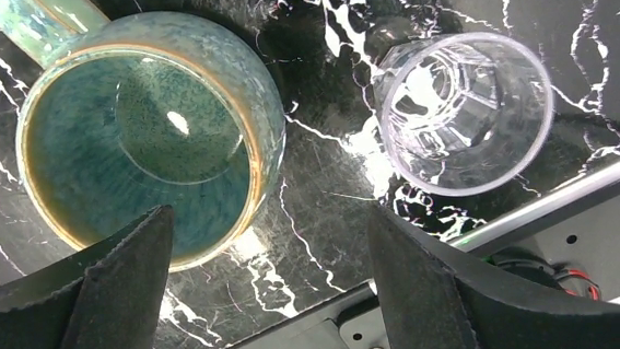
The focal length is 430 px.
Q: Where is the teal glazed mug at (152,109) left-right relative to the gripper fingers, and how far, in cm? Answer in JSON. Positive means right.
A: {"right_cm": -6.2}
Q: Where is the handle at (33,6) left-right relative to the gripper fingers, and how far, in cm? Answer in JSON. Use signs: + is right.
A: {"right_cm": -8.5}
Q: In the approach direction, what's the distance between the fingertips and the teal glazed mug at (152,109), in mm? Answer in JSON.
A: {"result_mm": 85}
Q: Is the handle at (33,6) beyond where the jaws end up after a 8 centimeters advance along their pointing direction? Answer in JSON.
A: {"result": false}
